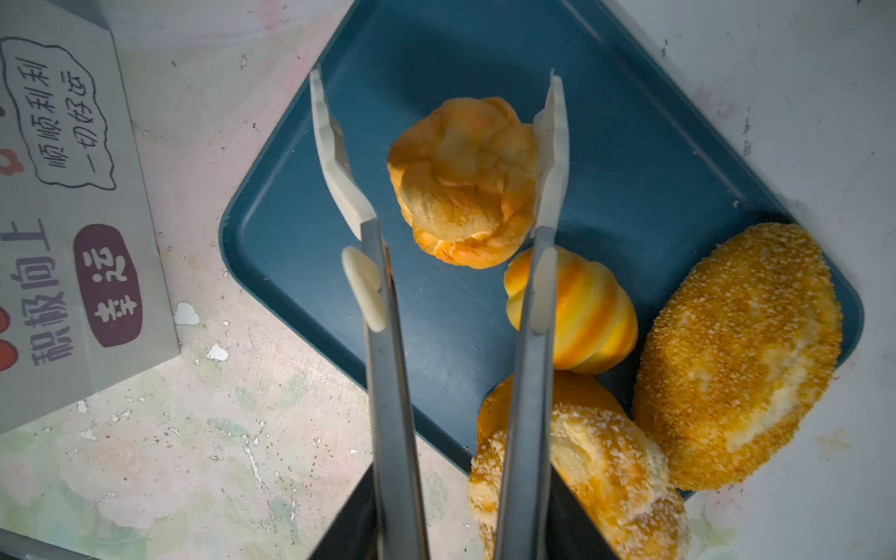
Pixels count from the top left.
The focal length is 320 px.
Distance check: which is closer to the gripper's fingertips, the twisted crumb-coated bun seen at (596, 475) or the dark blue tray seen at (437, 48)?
the twisted crumb-coated bun

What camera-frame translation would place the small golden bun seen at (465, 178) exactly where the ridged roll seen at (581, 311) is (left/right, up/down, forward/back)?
65 millimeters to the right / 53 millimeters down / 44 millimeters forward

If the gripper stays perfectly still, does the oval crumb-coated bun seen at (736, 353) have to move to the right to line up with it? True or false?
false

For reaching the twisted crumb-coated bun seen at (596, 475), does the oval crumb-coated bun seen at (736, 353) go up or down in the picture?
down

